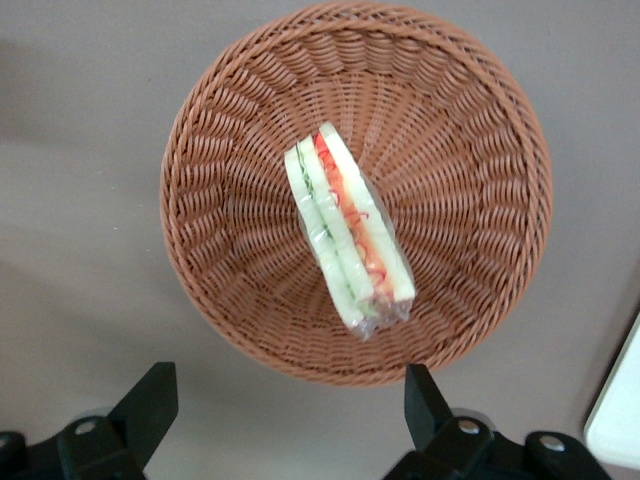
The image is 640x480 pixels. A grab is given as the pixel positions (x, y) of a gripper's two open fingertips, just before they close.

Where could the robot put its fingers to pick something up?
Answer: [[313, 301], [413, 221]]

